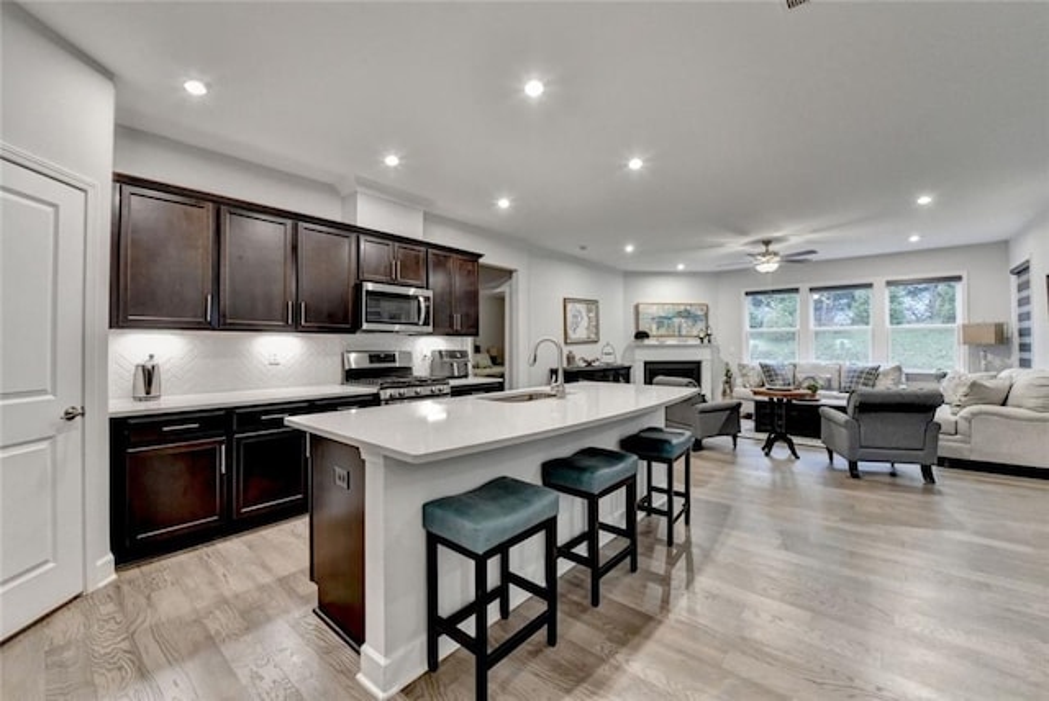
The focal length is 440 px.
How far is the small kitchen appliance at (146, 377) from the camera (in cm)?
293.8
